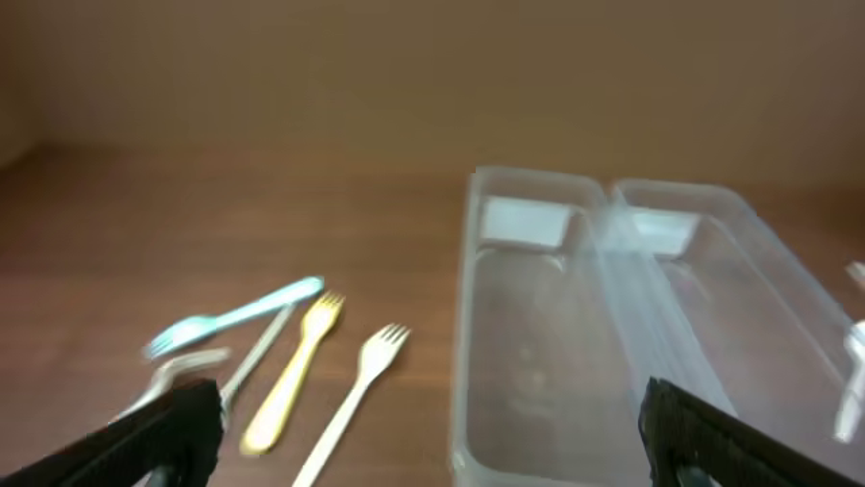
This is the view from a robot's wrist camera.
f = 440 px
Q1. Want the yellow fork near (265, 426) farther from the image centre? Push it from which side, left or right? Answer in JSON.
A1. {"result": "right"}

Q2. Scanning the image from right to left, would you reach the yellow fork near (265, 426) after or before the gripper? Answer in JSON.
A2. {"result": "after"}

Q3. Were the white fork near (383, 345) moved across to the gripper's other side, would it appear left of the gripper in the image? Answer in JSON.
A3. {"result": "no"}

